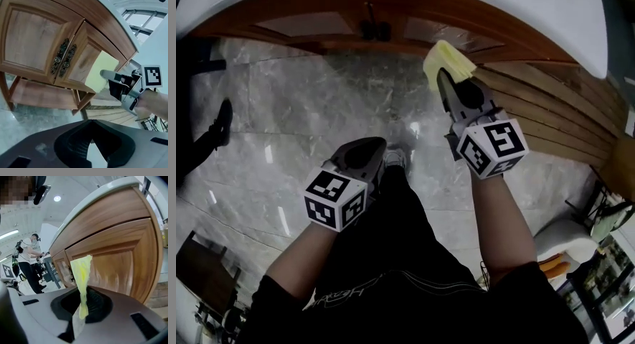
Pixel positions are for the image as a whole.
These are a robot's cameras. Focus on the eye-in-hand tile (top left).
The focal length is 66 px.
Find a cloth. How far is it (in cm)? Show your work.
Position in the image: (98, 72)
Edges: (91, 88), (110, 55)
Size in pixels = sqrt((110 - 91)^2 + (88 - 55)^2) = 38 px
Actual size ≈ 13.8 cm
Distance from the camera = focal length * actual size / size in pixels = 66 * 13.8 / 38 = 24.0 cm
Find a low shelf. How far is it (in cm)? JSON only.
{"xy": [36, 96], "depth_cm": 41.3}
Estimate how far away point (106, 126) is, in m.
0.08
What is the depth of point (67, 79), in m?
0.29
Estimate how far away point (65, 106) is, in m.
0.52
